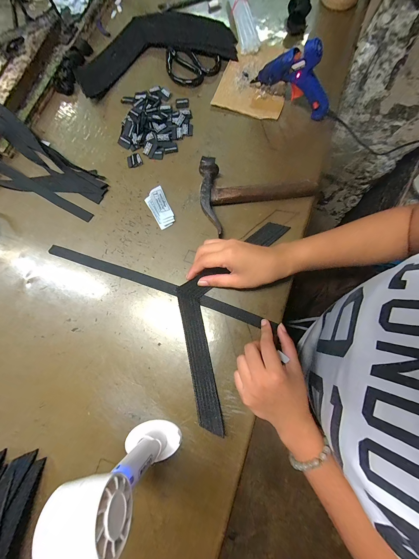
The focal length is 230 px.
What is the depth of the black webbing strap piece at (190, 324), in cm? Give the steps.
Edges: (52, 245), (268, 245)
Real size ~ 31.8 cm
Apparent size = 268 - 52 = 216 px
Distance from the camera = focal length * real size / apparent size = 230 * 31.8 / 216 = 33.9 cm
